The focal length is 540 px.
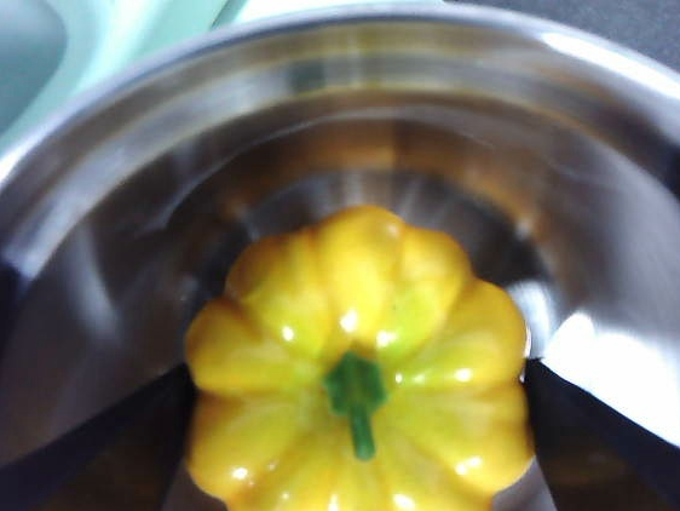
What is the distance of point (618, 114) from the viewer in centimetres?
12.2

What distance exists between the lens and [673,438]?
0.454ft

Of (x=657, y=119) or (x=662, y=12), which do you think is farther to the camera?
(x=662, y=12)

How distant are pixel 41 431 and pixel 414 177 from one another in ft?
0.374

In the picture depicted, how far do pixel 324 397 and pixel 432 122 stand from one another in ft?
0.243

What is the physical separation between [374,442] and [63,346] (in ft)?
0.292

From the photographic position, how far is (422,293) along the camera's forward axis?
109mm

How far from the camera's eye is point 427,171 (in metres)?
0.153

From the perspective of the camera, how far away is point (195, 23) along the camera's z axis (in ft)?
0.455

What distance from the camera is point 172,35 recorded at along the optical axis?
0.436 feet

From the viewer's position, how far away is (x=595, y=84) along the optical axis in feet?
0.382

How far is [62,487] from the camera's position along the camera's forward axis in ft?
0.256

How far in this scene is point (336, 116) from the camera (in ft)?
0.437

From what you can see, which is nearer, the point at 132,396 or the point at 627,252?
the point at 132,396

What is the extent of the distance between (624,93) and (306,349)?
87 millimetres

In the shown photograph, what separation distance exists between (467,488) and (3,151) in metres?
0.121

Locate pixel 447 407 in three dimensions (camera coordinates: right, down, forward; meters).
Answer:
(0.021, 0.030, 0.106)

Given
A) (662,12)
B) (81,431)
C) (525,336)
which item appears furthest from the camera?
(662,12)

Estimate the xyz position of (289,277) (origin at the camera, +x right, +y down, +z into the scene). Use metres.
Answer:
(-0.010, 0.005, 0.111)

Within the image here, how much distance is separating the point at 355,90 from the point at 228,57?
3.0 cm

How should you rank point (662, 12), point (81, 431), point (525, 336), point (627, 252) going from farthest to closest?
point (662, 12)
point (627, 252)
point (525, 336)
point (81, 431)

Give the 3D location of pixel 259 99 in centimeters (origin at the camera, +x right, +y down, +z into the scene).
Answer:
(-1.8, -3.5, 12.2)

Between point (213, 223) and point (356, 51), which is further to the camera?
point (213, 223)
